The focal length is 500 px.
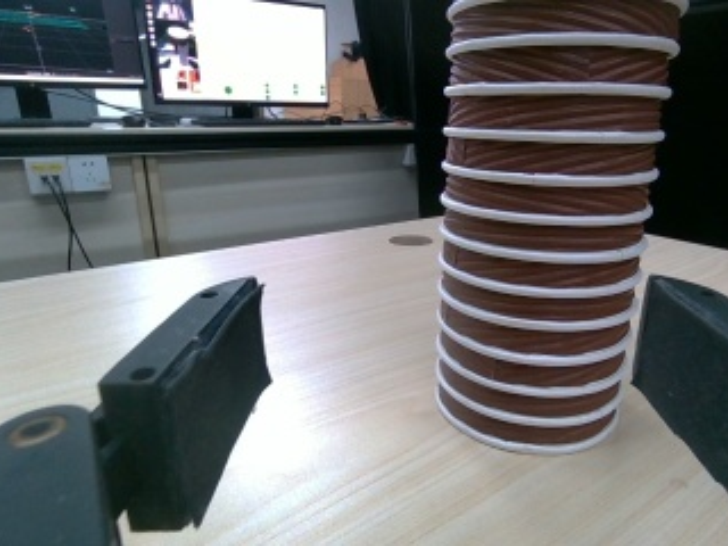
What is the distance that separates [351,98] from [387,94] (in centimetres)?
39.7

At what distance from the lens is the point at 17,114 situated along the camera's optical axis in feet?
5.308

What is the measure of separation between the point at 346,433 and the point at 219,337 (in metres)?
0.155

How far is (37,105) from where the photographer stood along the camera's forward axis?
159.6 cm

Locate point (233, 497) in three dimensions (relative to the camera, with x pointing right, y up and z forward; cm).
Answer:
(-4.9, -8.4, 18.8)

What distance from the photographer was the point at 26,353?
307 millimetres

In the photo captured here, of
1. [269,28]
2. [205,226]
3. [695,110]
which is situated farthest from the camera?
[269,28]

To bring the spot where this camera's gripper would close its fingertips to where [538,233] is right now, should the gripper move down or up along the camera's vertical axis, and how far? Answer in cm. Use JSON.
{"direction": "up", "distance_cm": 2.2}

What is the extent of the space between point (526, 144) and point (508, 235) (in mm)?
34

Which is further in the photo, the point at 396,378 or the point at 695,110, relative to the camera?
the point at 695,110

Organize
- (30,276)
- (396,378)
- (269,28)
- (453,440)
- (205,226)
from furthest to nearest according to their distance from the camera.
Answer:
(269,28), (205,226), (30,276), (396,378), (453,440)

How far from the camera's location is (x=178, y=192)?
1.412m

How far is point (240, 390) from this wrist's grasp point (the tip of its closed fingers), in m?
0.048

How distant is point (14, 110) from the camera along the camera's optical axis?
1.619 m

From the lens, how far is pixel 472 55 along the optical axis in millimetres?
178

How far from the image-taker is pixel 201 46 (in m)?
1.658

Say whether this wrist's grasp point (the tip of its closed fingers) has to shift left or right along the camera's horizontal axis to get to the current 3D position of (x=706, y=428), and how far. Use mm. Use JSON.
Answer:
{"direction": "right", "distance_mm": 38}

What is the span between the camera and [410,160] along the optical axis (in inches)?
67.49

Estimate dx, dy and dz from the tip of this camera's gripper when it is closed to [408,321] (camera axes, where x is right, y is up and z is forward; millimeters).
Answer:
(13, -26, 228)

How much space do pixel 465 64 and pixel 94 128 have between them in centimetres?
128.8

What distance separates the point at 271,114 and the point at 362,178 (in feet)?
1.570

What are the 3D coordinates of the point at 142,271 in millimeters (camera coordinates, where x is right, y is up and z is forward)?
(-197, 1, 457)

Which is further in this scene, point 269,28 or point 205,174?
point 269,28

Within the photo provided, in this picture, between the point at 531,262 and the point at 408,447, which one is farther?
the point at 408,447

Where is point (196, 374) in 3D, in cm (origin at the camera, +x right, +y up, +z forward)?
(-2.4, -1.5, 7.4)

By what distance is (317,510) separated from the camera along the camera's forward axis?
0.179 meters

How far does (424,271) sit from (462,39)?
0.274m
